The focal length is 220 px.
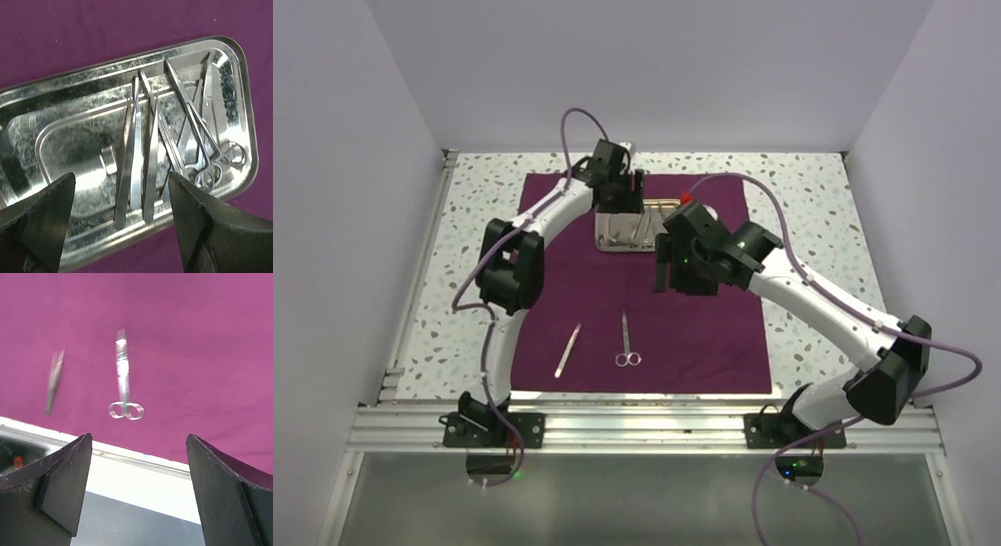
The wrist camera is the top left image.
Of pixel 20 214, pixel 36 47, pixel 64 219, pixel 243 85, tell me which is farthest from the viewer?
pixel 243 85

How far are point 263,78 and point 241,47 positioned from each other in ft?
0.143

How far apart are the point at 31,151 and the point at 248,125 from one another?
0.217m

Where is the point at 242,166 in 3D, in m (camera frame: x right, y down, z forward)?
(0.118, 0.033, 0.246)

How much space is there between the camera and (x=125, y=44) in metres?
0.191

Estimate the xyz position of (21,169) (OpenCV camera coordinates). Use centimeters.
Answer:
(-9.5, 2.7, 18.1)

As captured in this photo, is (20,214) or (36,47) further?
(36,47)

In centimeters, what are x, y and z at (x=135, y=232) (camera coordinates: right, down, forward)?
(-0.1, 9.6, 22.0)

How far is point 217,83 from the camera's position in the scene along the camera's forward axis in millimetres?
223

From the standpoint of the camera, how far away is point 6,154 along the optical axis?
176 millimetres

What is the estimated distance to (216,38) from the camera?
0.210 meters

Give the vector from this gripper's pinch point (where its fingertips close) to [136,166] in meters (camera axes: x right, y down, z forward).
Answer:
(0.010, 0.003, 0.062)

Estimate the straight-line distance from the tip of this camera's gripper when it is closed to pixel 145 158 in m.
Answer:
0.068

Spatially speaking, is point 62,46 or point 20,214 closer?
point 20,214

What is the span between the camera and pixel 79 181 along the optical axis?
19.7 centimetres

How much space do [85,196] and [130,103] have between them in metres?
0.093

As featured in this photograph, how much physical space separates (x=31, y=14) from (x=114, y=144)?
0.122 meters

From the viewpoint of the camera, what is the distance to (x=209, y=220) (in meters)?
0.074

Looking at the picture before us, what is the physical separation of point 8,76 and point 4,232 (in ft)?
0.465

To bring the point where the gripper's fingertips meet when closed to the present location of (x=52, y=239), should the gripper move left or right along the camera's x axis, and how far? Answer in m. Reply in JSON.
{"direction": "left", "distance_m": 0.030}

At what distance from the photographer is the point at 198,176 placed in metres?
0.231

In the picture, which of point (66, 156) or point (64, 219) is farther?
point (66, 156)

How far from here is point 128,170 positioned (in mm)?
209

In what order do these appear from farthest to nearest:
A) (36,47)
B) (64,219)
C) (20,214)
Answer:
1. (36,47)
2. (64,219)
3. (20,214)

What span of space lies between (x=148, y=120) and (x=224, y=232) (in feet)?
0.499

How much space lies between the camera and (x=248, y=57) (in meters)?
0.229

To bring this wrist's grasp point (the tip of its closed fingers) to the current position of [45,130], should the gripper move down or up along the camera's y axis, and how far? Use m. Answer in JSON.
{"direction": "up", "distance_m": 0.031}
